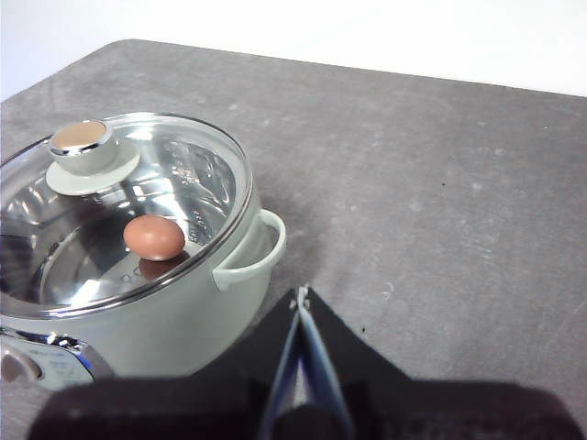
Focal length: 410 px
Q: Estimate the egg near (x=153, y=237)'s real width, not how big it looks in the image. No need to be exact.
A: Roughly 5 cm.
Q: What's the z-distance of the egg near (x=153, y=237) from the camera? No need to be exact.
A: Roughly 36 cm.
